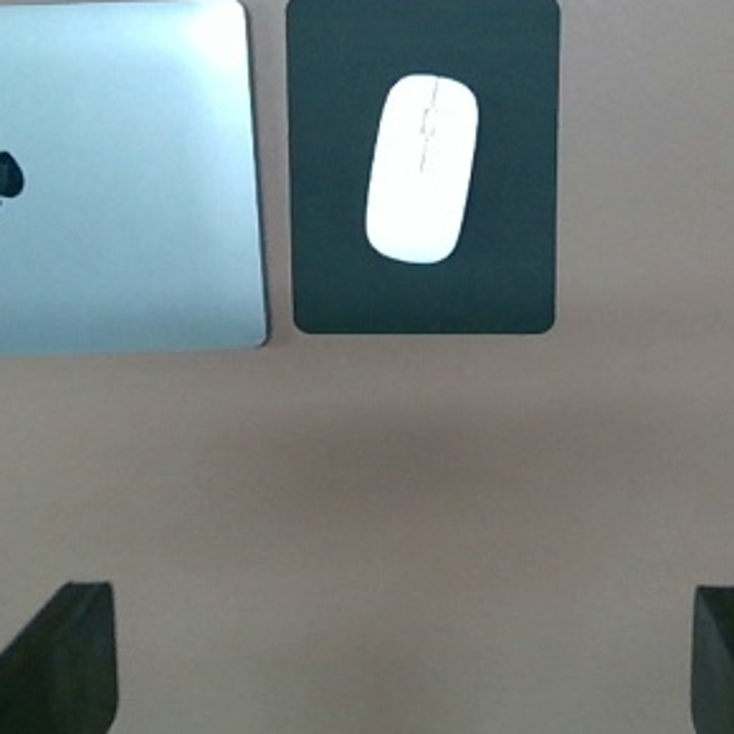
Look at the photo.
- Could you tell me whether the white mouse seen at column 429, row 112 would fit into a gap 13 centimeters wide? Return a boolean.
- true
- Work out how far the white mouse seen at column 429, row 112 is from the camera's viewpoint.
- I'd say 58.8 centimeters.
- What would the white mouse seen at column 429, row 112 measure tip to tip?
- I'd put the white mouse seen at column 429, row 112 at 11.3 centimeters.
